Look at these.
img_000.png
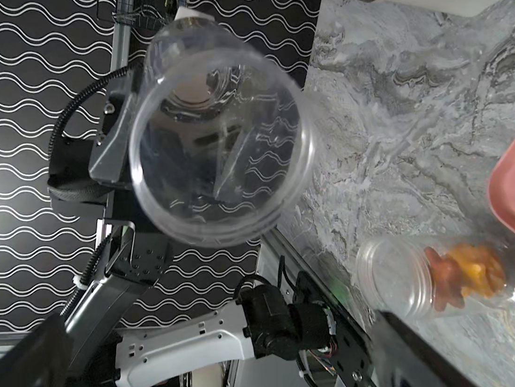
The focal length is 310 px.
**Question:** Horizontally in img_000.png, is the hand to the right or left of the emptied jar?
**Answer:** Left.

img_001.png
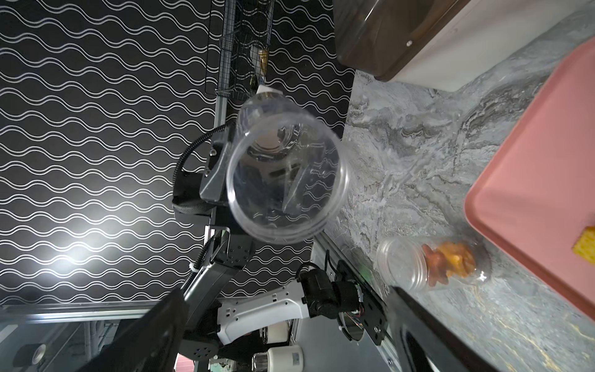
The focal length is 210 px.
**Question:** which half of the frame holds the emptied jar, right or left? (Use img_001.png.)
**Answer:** Right.

